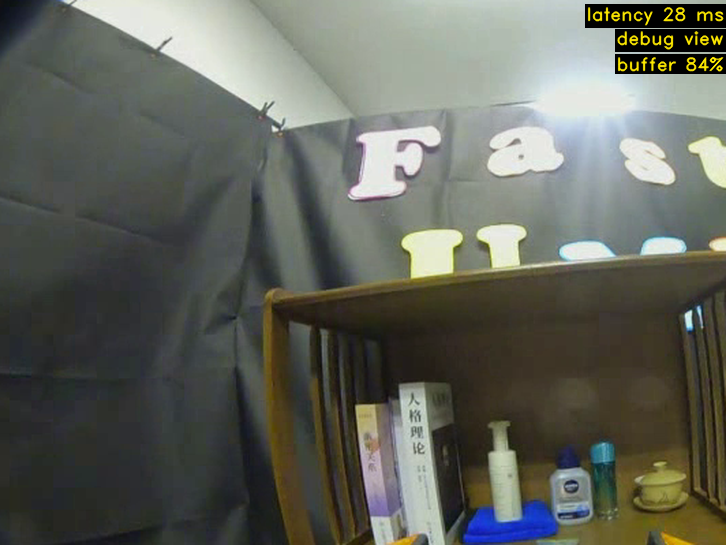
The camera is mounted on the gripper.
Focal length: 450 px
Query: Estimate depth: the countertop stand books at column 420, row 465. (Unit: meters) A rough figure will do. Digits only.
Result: 0.52
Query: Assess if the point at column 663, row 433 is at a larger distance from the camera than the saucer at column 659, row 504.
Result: Yes
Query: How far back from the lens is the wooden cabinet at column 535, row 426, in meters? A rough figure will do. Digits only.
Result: 0.66
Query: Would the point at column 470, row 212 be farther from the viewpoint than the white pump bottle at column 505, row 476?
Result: Yes
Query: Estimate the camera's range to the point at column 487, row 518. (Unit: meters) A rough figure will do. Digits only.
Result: 0.53
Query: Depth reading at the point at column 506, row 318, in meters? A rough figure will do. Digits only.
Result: 0.66
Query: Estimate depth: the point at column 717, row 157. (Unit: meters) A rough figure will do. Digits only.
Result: 1.35
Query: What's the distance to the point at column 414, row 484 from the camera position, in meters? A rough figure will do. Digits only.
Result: 0.52
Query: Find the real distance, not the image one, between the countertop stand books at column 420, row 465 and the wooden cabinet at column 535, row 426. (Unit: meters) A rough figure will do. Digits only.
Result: 0.26
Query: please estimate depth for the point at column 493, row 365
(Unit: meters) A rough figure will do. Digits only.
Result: 0.73
